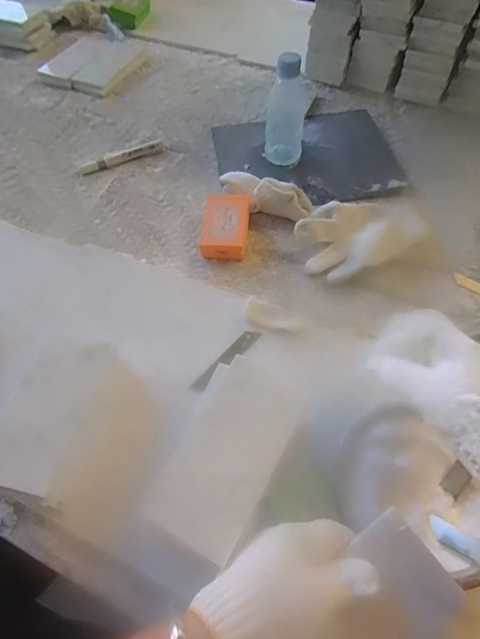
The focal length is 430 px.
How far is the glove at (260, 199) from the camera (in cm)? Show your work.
Edge pixels: (221, 186), (312, 206)
Actual size ≈ 13.3 cm
Size in the image = √((312 − 221)² + (206 − 186)²) = 93 px
Distance = focal length × actual size ÷ size in the image = 430 × 13.3 ÷ 93 = 61.5 cm
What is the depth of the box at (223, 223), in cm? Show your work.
Edge pixels: (223, 194), (223, 260)
Actual size ≈ 9.0 cm
Size in the image = 260 − 194 = 66 px
Distance = focal length × actual size ÷ size in the image = 430 × 9.0 ÷ 66 = 58.6 cm
